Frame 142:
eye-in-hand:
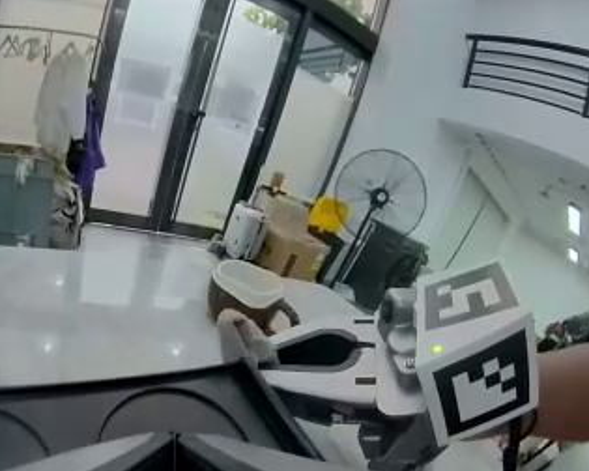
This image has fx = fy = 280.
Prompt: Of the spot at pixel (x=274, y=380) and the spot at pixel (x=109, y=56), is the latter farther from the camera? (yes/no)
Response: yes

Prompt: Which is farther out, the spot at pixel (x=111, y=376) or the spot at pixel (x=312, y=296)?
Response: spot at pixel (x=312, y=296)

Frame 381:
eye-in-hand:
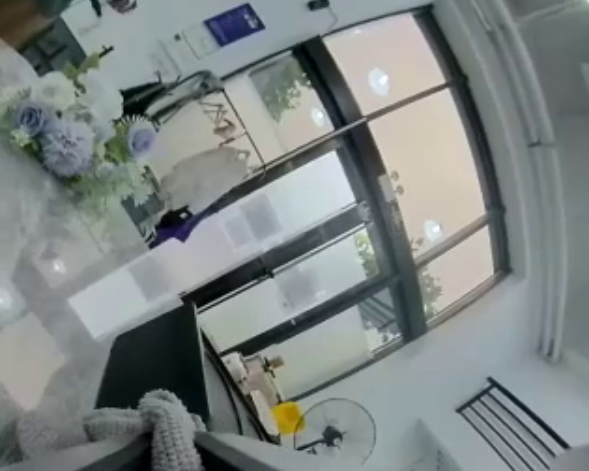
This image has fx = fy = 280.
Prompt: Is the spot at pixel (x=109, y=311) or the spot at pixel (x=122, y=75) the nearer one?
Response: spot at pixel (x=109, y=311)

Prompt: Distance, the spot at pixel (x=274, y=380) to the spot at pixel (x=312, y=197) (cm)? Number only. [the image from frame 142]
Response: 334.7

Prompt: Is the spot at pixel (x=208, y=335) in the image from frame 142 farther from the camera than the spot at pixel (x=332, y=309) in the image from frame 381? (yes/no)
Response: no

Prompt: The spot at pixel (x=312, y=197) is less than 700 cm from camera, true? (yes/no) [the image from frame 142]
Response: yes

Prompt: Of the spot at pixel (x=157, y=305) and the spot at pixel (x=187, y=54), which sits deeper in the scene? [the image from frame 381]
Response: spot at pixel (x=187, y=54)

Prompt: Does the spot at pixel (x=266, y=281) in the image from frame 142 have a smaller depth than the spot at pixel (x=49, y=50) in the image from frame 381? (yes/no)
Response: yes

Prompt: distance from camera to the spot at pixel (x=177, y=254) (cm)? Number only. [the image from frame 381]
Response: 258.3

